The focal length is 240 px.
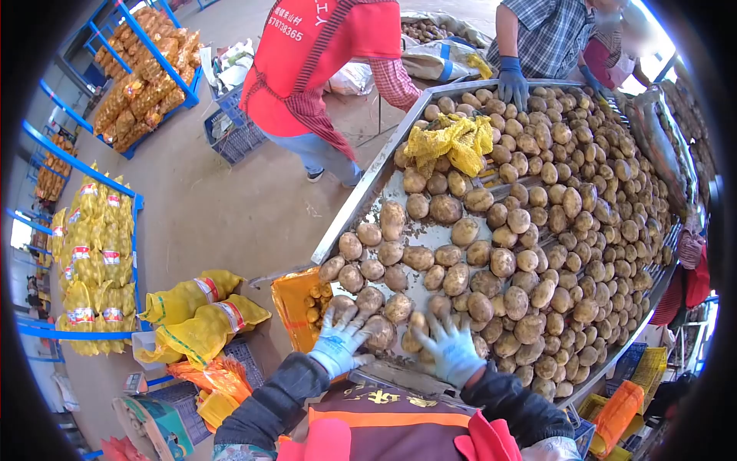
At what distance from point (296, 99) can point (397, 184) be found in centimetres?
37.9

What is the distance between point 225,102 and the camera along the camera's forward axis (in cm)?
96.9

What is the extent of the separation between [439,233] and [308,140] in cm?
54.1

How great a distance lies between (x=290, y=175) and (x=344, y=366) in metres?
1.289

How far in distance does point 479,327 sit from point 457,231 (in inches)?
8.61

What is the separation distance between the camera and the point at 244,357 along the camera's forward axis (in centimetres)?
111.2

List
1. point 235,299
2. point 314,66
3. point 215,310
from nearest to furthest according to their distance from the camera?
point 314,66 < point 215,310 < point 235,299

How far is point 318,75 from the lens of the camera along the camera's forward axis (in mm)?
519

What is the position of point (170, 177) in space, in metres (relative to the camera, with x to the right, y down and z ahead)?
(-1.698, -0.520, 1.484)

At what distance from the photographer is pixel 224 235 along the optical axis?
4.594ft

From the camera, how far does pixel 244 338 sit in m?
1.212

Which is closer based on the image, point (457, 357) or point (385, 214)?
point (457, 357)

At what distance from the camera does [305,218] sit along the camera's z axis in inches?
52.87

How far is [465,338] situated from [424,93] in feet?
2.058

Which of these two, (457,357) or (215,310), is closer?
(457,357)

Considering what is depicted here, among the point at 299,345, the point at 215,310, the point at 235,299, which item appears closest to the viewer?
the point at 299,345

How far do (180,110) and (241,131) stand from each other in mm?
1387

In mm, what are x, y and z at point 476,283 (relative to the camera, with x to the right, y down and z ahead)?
(245, 102, 470)

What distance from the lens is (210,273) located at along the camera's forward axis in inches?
44.79

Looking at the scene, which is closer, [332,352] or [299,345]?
[332,352]

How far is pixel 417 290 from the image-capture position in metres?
0.525

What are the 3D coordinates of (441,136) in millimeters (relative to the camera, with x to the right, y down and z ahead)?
(166, -216, 459)

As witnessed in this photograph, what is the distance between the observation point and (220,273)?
3.886 ft
